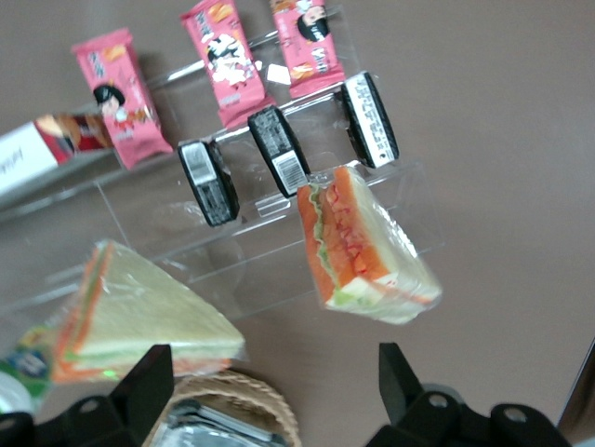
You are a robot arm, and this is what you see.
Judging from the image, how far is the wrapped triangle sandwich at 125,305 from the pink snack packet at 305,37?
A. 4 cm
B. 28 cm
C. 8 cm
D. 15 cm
B
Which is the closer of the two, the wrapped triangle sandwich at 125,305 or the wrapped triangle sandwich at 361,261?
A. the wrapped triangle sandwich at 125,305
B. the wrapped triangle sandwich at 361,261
B
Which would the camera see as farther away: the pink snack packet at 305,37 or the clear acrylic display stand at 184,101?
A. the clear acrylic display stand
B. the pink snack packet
A
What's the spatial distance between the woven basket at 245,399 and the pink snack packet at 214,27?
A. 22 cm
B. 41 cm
B
